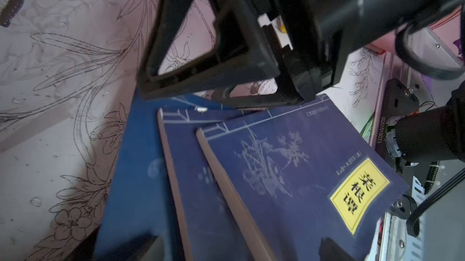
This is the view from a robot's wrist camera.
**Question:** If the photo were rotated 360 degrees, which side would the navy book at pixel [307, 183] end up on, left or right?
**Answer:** right

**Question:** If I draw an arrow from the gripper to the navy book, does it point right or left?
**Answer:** right

